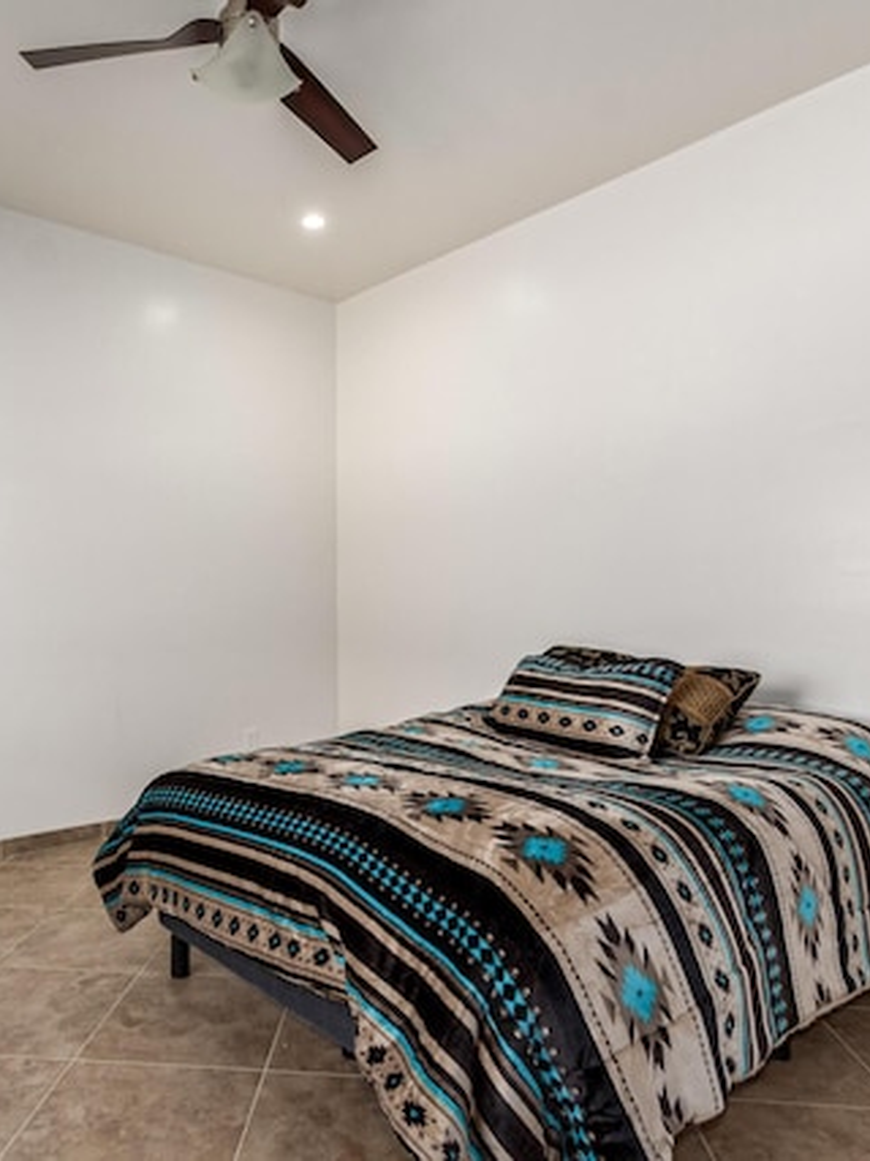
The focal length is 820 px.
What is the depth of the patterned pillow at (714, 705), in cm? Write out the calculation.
Edge pixels: (728, 667), (666, 756)
True span ≈ 33.1 cm
Span in the image = sqrt((728 - 666)^2 + (756 - 667)^2) = 108 px
Distance from the camera = focal length * true span / span in the image = 820 * 33.1 / 108 = 251.3 cm
